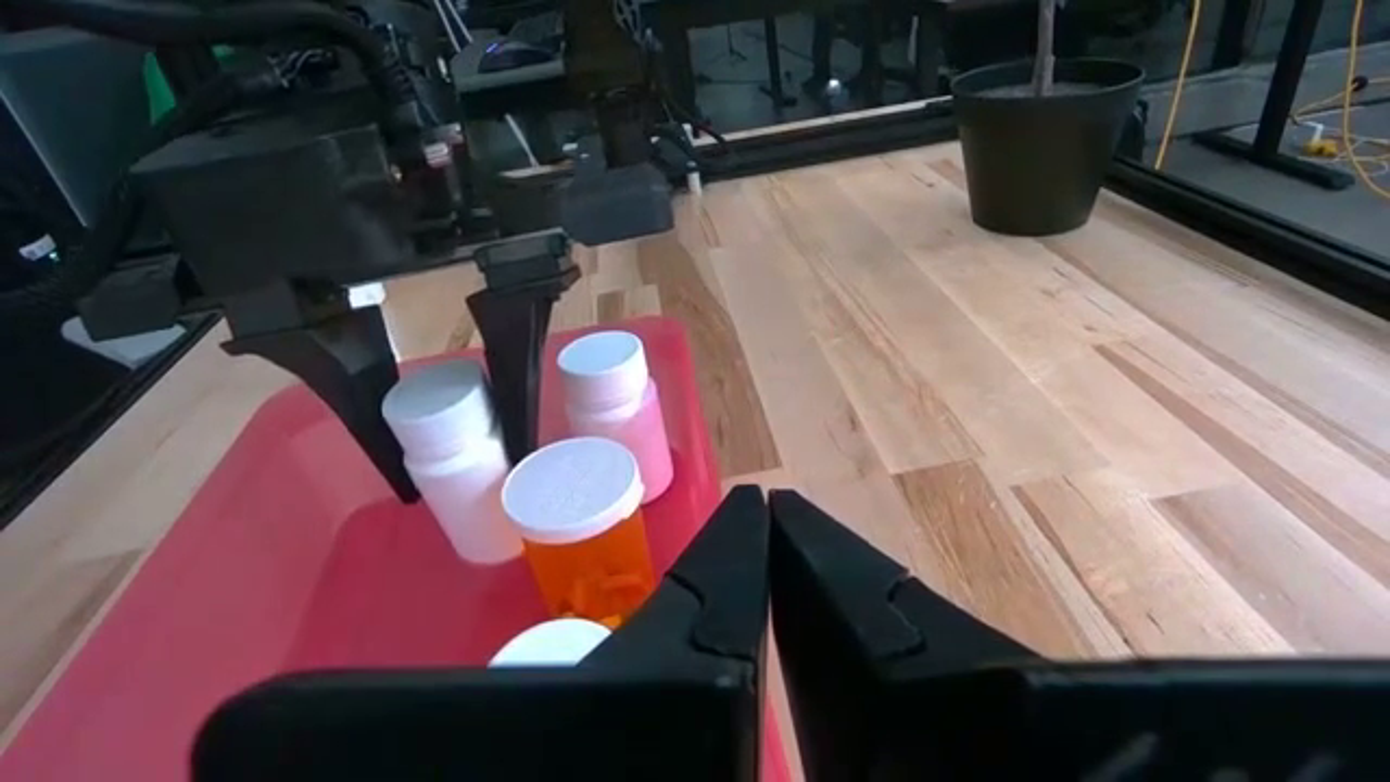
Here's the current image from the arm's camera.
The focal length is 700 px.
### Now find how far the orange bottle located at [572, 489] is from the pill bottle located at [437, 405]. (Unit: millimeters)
around 53 millimeters

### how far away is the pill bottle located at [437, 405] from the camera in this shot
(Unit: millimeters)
around 232 millimeters

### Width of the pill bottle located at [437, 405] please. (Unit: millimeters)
around 31 millimeters

